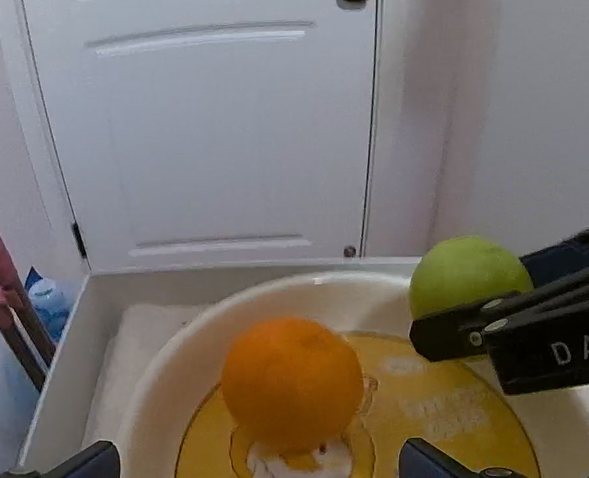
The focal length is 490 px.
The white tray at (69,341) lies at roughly 20.7 centimetres from the camera.
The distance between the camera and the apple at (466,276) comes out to 17.6 centimetres.
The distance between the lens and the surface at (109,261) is 129.8 centimetres.
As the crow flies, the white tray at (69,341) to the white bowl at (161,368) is 5.0 centimetres.
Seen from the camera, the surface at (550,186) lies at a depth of 72.1 centimetres.
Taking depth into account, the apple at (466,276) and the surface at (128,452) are 14.3 centimetres apart.
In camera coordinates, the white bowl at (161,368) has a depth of 19.7 centimetres.
